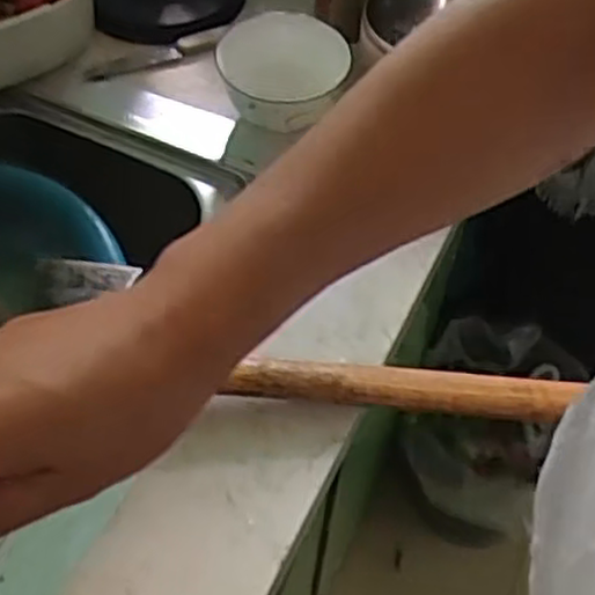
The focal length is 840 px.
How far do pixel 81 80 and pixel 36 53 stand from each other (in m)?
0.046

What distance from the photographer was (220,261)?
28.8cm

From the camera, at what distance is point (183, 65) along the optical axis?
754 millimetres

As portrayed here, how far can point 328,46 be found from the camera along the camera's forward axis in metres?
0.691

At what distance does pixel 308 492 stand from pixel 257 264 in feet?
0.916

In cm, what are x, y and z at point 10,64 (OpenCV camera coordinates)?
(-25.6, -20.8, 72.5)

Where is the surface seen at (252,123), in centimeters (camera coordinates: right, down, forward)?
(-3.7, -14.6, 69.7)

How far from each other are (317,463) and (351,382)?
0.055 meters

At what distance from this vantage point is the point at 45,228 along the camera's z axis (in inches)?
27.47

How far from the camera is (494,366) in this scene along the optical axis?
1216mm

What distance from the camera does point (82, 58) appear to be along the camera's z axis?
749mm

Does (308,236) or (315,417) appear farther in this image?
(315,417)

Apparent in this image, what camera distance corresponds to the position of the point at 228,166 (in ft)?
2.282

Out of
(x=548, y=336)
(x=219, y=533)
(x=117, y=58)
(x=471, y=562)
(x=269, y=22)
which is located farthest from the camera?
(x=471, y=562)

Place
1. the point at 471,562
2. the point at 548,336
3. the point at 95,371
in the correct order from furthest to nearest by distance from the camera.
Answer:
the point at 471,562 > the point at 548,336 > the point at 95,371

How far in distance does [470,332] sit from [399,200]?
2.969 ft

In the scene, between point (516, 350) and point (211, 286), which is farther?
point (516, 350)

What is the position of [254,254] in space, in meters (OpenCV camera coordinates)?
(-0.015, -0.015, 0.291)

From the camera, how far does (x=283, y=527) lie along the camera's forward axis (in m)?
0.523

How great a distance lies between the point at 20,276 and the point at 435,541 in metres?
0.812

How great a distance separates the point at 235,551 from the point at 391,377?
14.7 cm

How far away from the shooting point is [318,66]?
2.258ft
